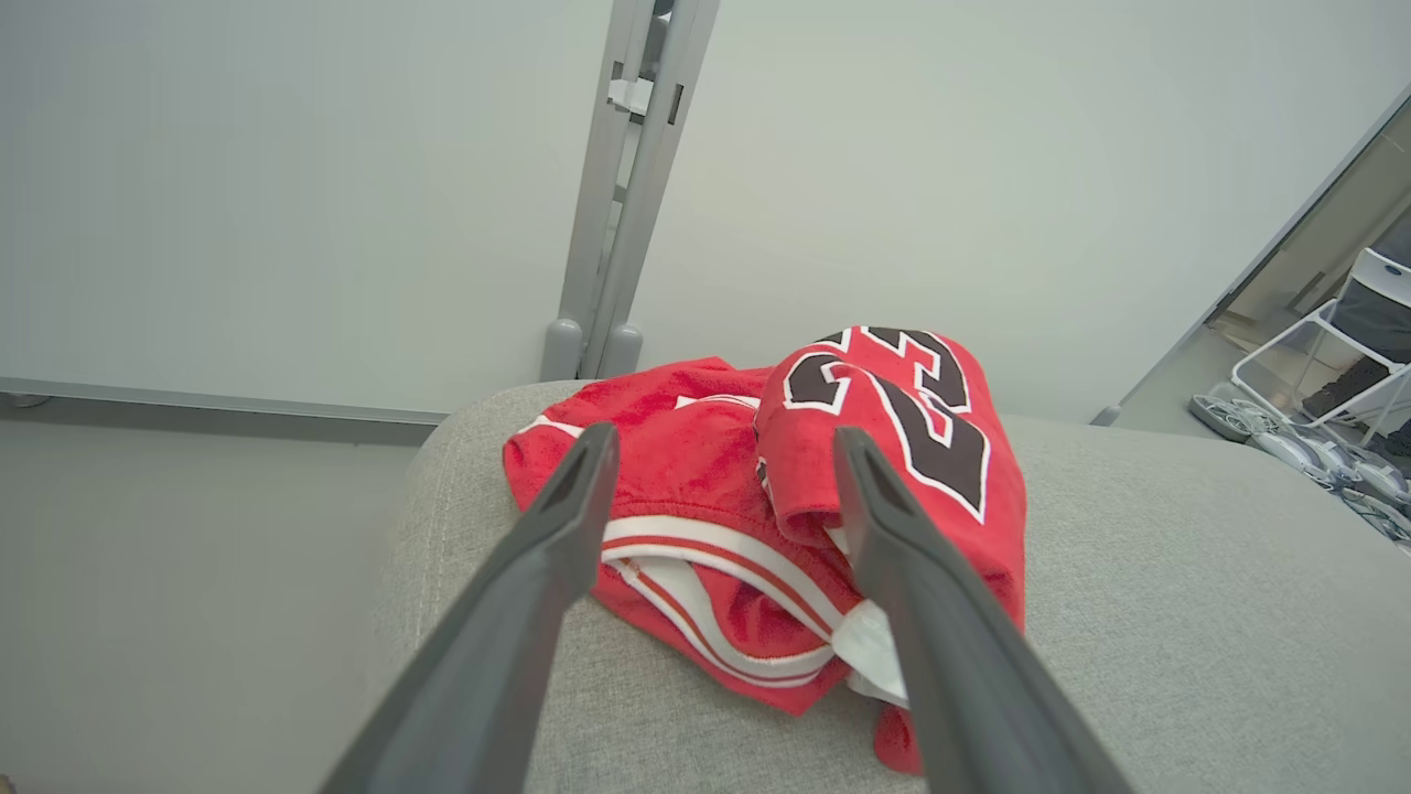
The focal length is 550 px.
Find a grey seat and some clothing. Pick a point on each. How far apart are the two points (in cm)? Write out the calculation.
Grey seat: at (1221, 591), depth: about 39.2 cm
Clothing: at (728, 575), depth: about 20.1 cm
Difference across the image: about 38.7 cm
Depth difference = 39.2 - 20.1 = 19.1 cm
Straight-line distance = sqrt(difference across the image^2 + depth difference^2) = sqrt(38.7^2 + 19.1^2) = 43.2 cm
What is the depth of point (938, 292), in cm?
75.9
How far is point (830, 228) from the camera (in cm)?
65.9
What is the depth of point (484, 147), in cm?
52.3
